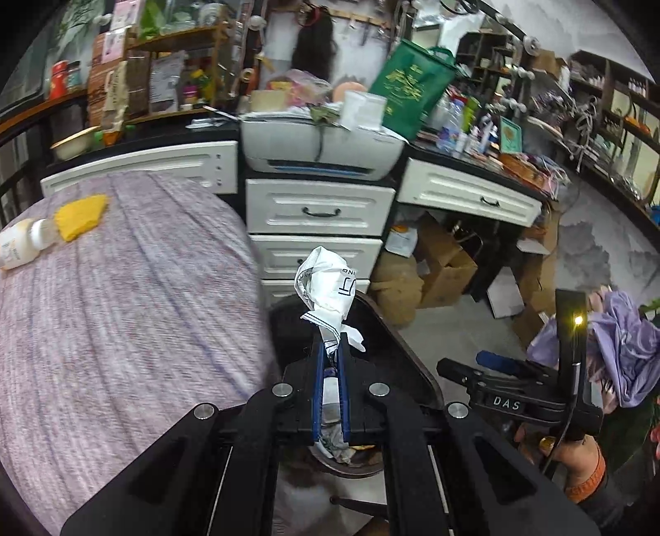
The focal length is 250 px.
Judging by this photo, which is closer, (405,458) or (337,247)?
(405,458)

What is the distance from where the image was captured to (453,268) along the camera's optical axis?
1.04 metres

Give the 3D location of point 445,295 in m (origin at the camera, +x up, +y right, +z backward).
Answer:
(-0.094, 0.569, -1.172)

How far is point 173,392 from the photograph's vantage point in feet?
0.41

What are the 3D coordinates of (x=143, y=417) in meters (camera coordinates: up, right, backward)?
(-0.087, -0.116, -0.106)

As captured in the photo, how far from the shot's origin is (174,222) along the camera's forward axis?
25.5 centimetres

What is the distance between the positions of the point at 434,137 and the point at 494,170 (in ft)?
0.85

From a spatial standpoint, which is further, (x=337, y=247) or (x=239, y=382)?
(x=337, y=247)

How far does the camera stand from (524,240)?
3.607ft

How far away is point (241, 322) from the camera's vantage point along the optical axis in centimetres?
17.6

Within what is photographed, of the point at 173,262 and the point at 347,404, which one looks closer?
the point at 347,404

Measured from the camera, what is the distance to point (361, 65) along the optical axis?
73.6 centimetres

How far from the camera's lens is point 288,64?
2.218 feet

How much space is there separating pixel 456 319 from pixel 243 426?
1325 mm

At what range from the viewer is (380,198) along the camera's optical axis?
721 millimetres

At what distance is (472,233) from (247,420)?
4.277 ft

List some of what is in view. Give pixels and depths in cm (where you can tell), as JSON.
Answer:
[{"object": "printer", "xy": [318, 149], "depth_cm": 54.9}, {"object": "purple-clothed table", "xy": [124, 309], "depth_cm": 15.8}, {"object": "yellow sponge", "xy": [81, 217]}, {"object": "crumpled white paper", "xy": [328, 285], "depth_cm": 14.6}, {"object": "plastic bottle", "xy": [25, 243]}, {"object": "dark trash bin", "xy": [381, 344], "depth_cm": 42.2}]

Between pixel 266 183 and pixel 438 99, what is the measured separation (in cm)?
58.2
